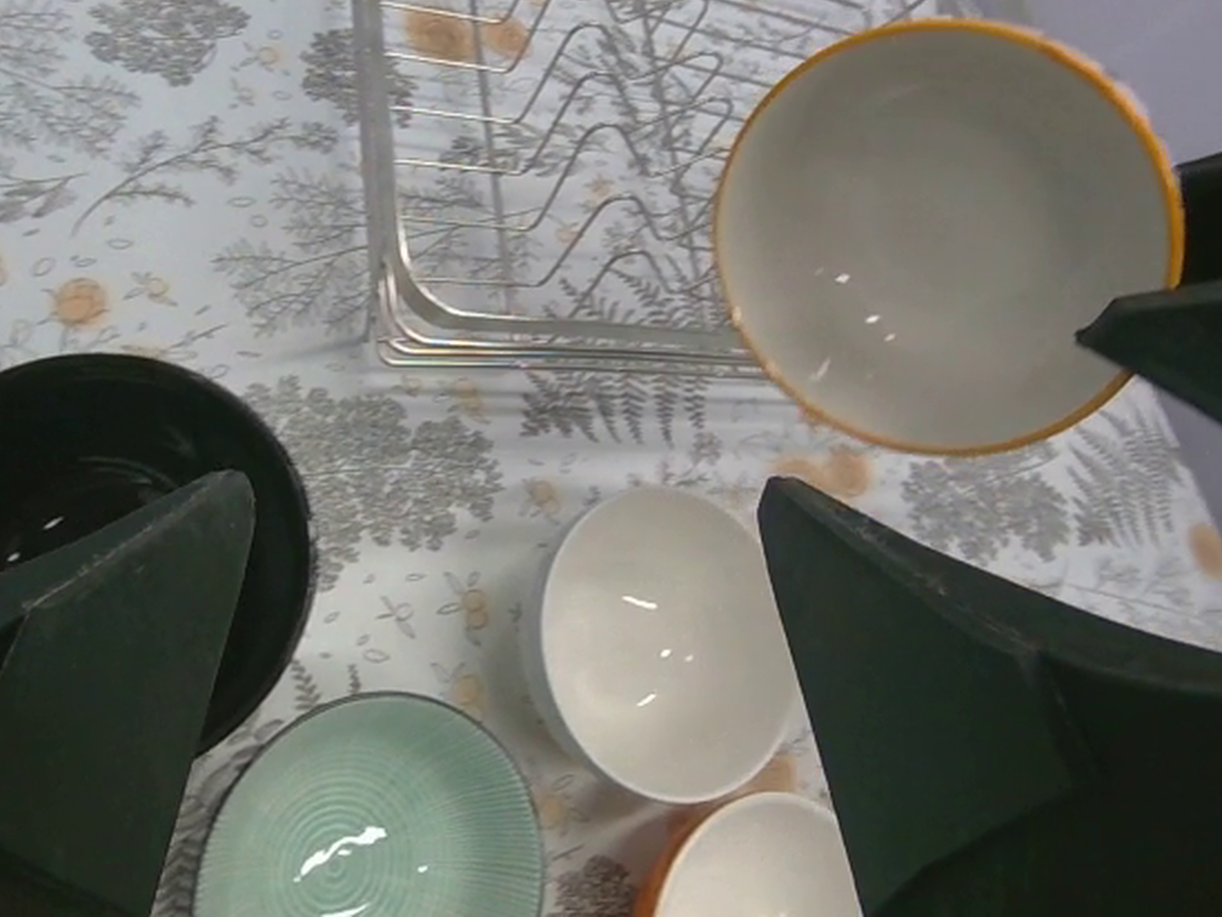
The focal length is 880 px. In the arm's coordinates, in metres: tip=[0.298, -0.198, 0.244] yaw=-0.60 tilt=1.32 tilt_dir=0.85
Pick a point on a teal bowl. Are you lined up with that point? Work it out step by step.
Teal bowl: pixel (383, 806)
Spot straight below the gripper: (252, 647)
Offset right in the picture ≈ 0.054 m
Offset up in the picture ≈ -0.055 m
Picture right, in the arm's axes = (cos(yaw), sin(yaw)) = (cos(-0.60), sin(-0.60)) = (0.825, -0.565)
Picture up, in the arm's axes = (-sin(yaw), cos(yaw)) = (0.565, 0.825)
Move = offset right · picture right + offset up · picture up = 0.054 · (0.825, -0.565) + (-0.055) · (0.565, 0.825) = (0.013, -0.076) m
Goal = tip + move = (0.298, -0.198) + (0.013, -0.076) = (0.311, -0.274) m
Length of the move = √(0.013² + (-0.076)²) = 0.077 m
Lined up (within 0.02 m)? 0.077 ≥ 0.02, so no
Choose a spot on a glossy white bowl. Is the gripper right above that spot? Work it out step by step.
Glossy white bowl: pixel (655, 639)
Spot straight below the gripper: (252, 647)
Offset right in the picture ≈ 0.168 m
Offset up in the picture ≈ 0.012 m
Picture right, in the arm's axes = (cos(yaw), sin(yaw)) = (cos(-0.60), sin(-0.60)) = (0.825, -0.565)
Picture up, in the arm's axes = (-sin(yaw), cos(yaw)) = (0.565, 0.825)
Move = offset right · picture right + offset up · picture up = 0.168 · (0.825, -0.565) + 0.012 · (0.565, 0.825) = (0.145, -0.085) m
Goal = tip + move = (0.298, -0.198) + (0.145, -0.085) = (0.443, -0.283) m
Length of the move = √(0.145² + (-0.085)²) = 0.168 m
Lined up (within 0.02 m)? 0.168 ≥ 0.02, so no
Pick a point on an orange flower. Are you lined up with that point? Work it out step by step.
Orange flower: pixel (437, 36)
Spot straight below the gripper: (252, 647)
Offset right in the picture ≈ 0.053 m
Offset up in the picture ≈ 0.317 m
Picture right, in the arm's axes = (cos(yaw), sin(yaw)) = (cos(-0.60), sin(-0.60)) = (0.825, -0.565)
Picture up, in the arm's axes = (-sin(yaw), cos(yaw)) = (0.565, 0.825)
Move = offset right · picture right + offset up · picture up = 0.053 · (0.825, -0.565) + 0.317 · (0.565, 0.825) = (0.223, 0.232) m
Goal = tip + move = (0.298, -0.198) + (0.223, 0.232) = (0.521, 0.034) m
Length of the move = √(0.223² + 0.232²) = 0.322 m
Lined up (within 0.02 m)? 0.322 ≥ 0.02, so no
